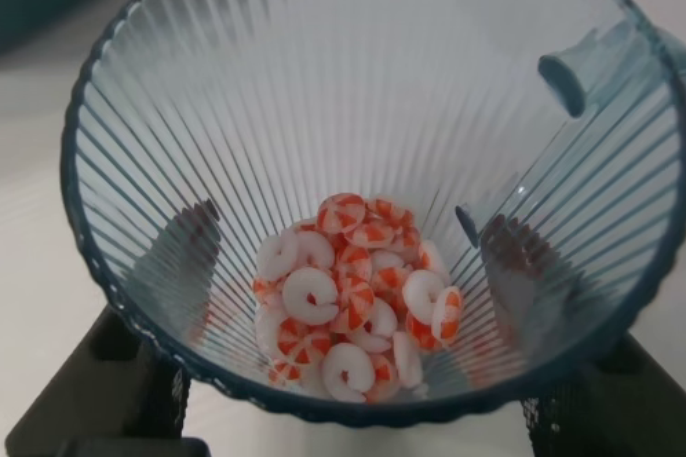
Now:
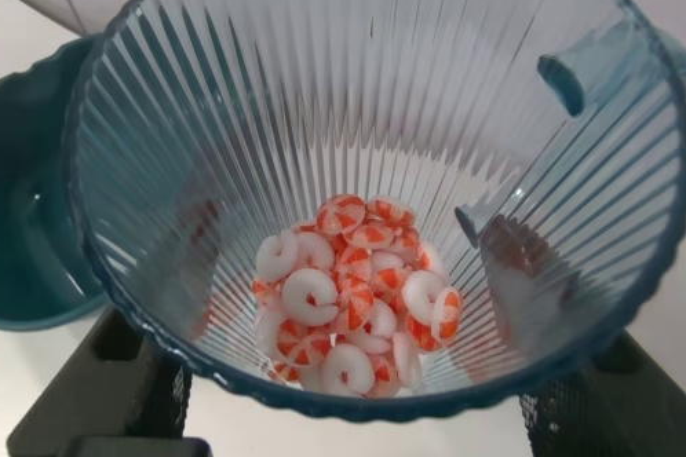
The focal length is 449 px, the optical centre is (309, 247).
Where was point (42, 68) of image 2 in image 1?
out of view
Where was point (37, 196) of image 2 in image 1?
out of view
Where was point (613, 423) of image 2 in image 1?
on the gripper
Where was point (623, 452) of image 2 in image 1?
on the gripper
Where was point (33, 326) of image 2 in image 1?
out of view
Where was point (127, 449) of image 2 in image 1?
on the gripper
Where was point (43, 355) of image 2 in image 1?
out of view
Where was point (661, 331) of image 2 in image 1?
out of view
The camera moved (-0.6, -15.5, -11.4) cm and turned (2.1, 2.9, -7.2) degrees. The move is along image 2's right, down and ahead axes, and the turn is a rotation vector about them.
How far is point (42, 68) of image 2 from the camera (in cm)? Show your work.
Same point in image 1: out of view, so can't triangulate
Estimated depth: about 34.2 cm
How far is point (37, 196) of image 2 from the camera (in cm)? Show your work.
Same point in image 1: out of view, so can't triangulate
Estimated depth: about 36.9 cm
